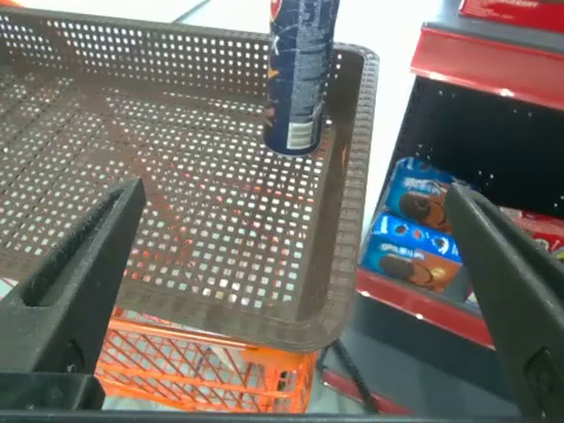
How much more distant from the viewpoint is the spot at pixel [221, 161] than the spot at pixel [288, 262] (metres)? 0.077 m
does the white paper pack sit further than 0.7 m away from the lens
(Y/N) I'd need a view that shows the white paper pack, and this one doesn't.
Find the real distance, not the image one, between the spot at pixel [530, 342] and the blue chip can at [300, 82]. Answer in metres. 0.299 m
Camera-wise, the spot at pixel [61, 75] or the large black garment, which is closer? I'd need a view that shows the large black garment, and this one doesn't.
